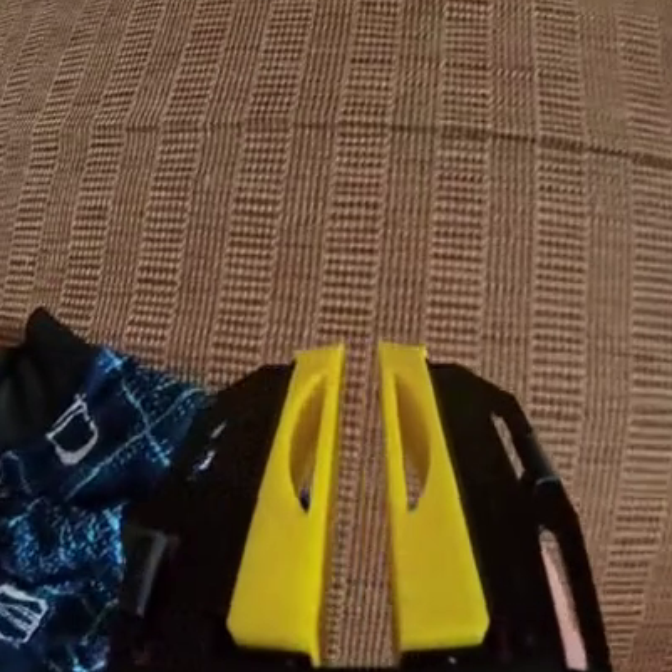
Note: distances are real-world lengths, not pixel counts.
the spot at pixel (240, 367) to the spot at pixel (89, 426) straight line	0.10m
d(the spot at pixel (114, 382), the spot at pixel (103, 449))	0.04m
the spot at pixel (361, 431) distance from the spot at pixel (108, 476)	0.15m
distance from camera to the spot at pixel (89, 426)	0.26m
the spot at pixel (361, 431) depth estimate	0.25m
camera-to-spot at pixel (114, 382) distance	0.27m
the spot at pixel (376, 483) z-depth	0.24m
